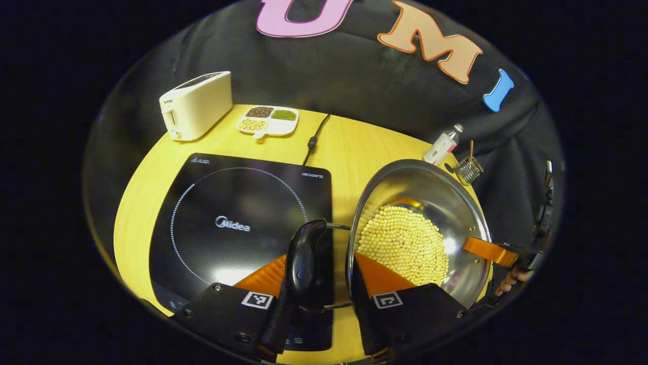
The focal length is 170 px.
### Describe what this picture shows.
A fisheye view of a wooden table with a black Midea cooktop, a metal pan holding small pale yellow balls, a white toaster and a small divided dish, with colorful letters on a black cloth behind.

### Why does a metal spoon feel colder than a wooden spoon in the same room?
Metal conducts heat away from your hand faster than wood does.

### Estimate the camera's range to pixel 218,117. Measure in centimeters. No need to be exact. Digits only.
34

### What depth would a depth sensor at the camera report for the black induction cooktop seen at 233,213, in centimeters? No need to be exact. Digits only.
19

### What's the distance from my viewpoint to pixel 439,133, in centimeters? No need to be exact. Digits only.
49

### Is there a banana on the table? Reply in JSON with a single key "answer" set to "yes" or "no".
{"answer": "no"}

